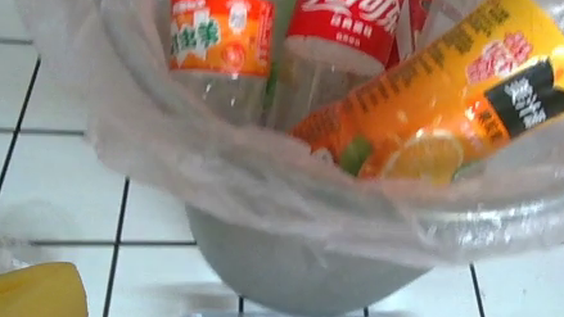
**What is the distance between the camera and the red label at column 347, row 5?
[A] 1337 mm
[B] 277 mm
[C] 608 mm**
B

